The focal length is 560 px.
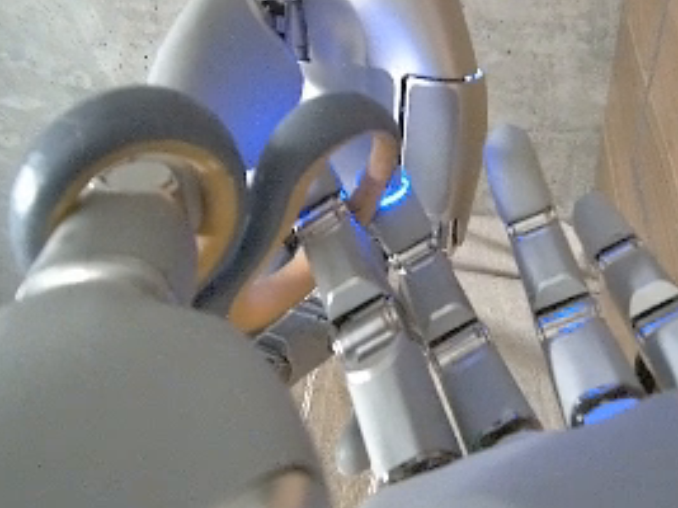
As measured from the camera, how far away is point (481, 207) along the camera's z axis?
1.00 meters

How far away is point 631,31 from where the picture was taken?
0.68m

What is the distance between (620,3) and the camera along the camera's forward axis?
29.37 inches

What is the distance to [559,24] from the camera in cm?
78.8

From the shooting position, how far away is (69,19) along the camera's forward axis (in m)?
0.98

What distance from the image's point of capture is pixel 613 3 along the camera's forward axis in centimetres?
75.4

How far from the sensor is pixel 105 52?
1.00 m
